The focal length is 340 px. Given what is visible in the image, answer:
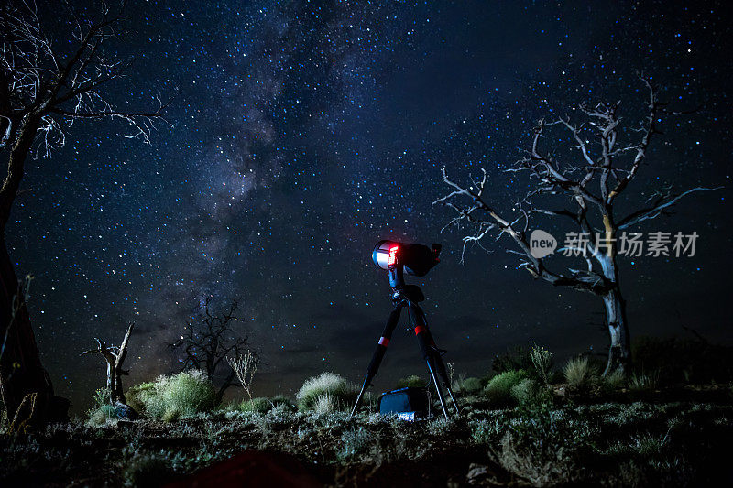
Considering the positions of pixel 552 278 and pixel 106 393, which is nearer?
pixel 106 393

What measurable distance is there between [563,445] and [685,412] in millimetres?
4476

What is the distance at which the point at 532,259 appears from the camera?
11930mm

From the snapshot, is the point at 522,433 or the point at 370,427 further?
the point at 370,427

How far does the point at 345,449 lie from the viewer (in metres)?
3.50

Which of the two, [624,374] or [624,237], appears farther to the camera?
[624,237]

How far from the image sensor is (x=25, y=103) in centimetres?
611

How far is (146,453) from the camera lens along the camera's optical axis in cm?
335

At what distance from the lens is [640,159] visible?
11.4 m

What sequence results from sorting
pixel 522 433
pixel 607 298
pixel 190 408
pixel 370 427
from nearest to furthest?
pixel 522 433
pixel 370 427
pixel 190 408
pixel 607 298

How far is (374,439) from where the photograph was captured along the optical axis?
3922 millimetres

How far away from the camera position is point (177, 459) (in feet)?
10.4

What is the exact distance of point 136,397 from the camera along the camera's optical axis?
1191cm

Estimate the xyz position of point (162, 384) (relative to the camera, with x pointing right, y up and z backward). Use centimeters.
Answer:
(-641, -441, -1062)

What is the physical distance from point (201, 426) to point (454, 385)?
9.61m

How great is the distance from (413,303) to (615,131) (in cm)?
1138

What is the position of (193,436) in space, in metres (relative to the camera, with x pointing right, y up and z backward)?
(-2.47, -2.75, -4.82)

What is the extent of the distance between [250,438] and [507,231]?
10.9 metres

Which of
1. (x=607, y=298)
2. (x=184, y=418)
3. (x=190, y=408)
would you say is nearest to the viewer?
(x=184, y=418)

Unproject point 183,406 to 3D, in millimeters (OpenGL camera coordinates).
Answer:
(-4766, -4252, -8805)

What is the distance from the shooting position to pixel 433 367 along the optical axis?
15.4ft

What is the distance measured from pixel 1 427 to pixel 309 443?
12.6ft

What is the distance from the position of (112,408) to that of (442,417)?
303 inches
